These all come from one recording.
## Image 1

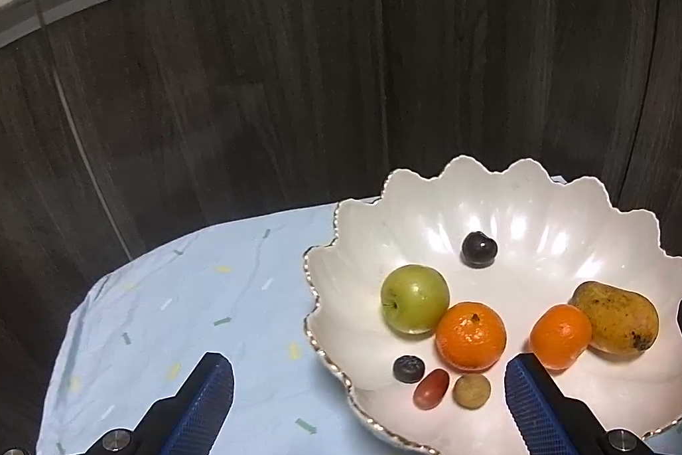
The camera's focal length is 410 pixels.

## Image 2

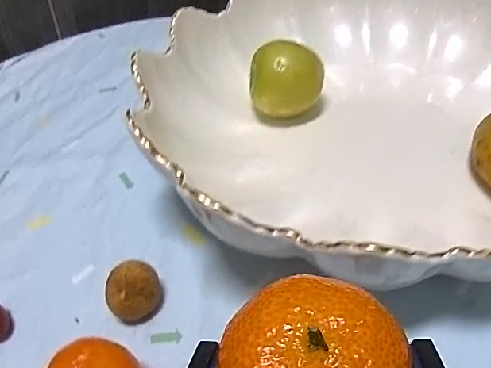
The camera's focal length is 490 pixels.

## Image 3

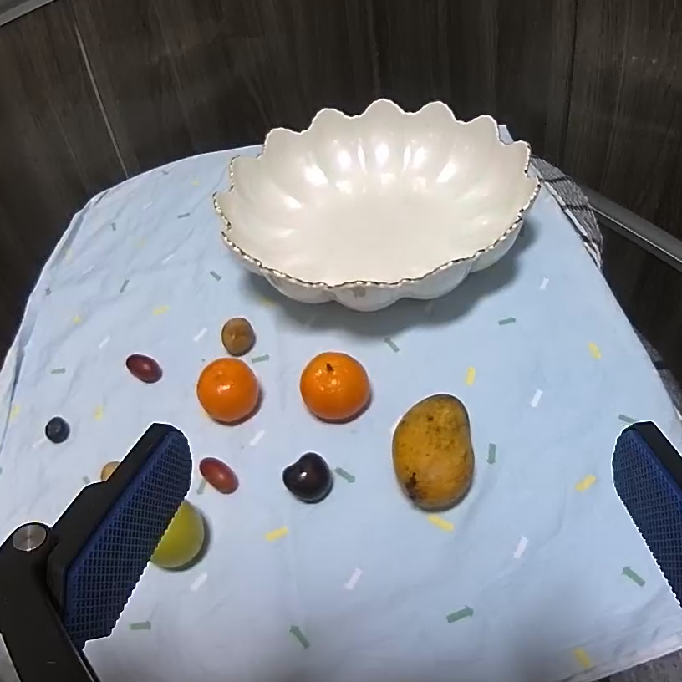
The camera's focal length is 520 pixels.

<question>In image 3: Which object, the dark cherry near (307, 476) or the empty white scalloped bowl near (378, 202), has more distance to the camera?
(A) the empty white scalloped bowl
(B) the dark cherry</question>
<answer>A</answer>
